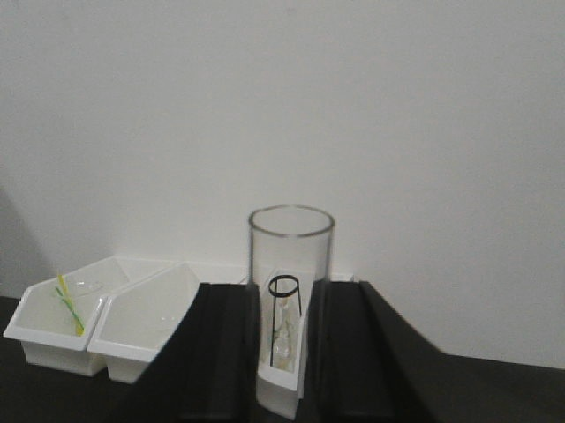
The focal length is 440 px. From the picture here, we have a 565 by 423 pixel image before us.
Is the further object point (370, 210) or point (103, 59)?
point (103, 59)

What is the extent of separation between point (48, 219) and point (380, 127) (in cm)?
70.0

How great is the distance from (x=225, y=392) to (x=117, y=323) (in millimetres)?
622

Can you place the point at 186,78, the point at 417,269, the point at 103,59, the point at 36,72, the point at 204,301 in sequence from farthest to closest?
the point at 36,72
the point at 103,59
the point at 186,78
the point at 417,269
the point at 204,301

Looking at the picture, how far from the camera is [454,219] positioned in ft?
2.067

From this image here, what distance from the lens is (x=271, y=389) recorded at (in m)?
0.443

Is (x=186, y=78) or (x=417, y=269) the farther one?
(x=186, y=78)

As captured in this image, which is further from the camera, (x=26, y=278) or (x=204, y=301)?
(x=26, y=278)

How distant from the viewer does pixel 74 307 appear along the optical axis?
731 millimetres

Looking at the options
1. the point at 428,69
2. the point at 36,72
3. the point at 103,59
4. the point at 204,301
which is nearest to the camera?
the point at 204,301

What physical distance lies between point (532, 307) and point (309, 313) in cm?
61.6

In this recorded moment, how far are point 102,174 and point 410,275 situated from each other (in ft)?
1.940

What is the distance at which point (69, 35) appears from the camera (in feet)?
2.705

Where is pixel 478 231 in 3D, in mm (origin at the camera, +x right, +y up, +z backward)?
(275, -47, -621)

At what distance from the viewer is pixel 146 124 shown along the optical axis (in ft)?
2.602

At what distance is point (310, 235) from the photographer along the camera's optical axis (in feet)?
0.399

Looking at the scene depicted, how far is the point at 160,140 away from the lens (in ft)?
2.581

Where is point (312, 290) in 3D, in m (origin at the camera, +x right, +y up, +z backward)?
(0.008, -0.024, -0.114)

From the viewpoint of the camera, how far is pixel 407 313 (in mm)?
671

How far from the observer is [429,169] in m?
0.632

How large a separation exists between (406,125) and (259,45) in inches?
10.38

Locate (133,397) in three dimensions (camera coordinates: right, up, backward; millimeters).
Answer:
(-24, -32, -71)

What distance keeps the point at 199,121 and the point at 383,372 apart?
71.0 cm
